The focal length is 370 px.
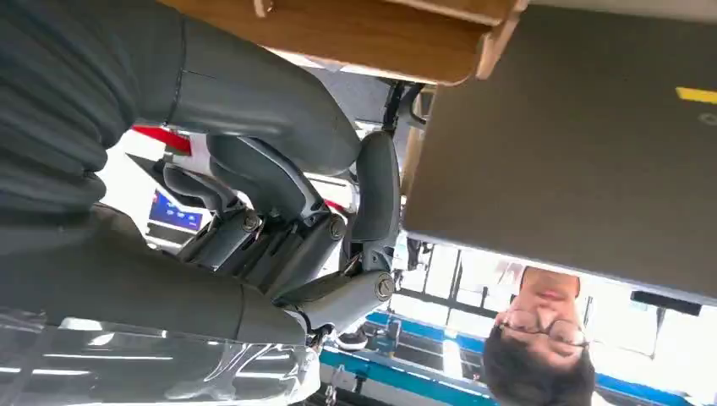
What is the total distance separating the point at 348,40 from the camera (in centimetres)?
16.5

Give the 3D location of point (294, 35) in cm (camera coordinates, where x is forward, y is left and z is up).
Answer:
(16.7, 2.9, 7.8)

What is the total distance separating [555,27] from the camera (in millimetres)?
256

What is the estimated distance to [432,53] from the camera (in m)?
0.165

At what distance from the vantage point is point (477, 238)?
0.157m

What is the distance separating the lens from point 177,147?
52.95 inches

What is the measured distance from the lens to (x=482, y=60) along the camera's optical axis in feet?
0.530

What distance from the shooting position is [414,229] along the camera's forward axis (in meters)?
0.162

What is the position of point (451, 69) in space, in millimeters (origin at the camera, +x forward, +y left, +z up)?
(165, -42, 61)

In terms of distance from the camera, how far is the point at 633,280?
144 mm

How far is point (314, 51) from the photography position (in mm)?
165

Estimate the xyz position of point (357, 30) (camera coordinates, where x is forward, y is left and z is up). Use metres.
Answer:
(0.166, 0.001, 0.080)
